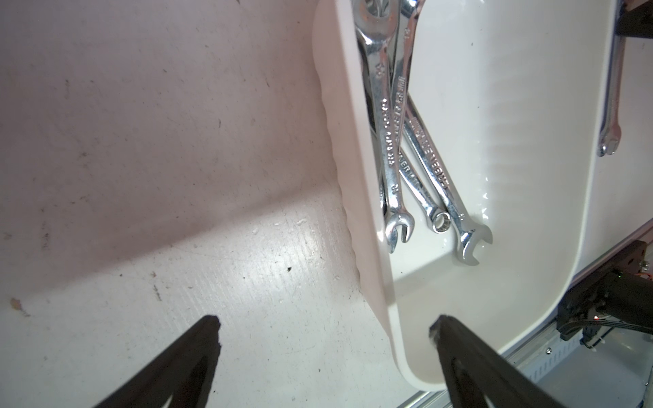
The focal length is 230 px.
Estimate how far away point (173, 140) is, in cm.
11.9
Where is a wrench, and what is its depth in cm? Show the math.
Position in the image: (472, 231)
Opposite edges: (416, 109), (475, 246)
Size in pixels = √((475 - 416)² + (246 - 109)²) = 149 px
Actual size ≈ 12.6 cm
Depth = focal length × actual size / size in pixels = 230 × 12.6 / 149 = 19.4 cm
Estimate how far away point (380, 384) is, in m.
0.216
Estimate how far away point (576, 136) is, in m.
0.151
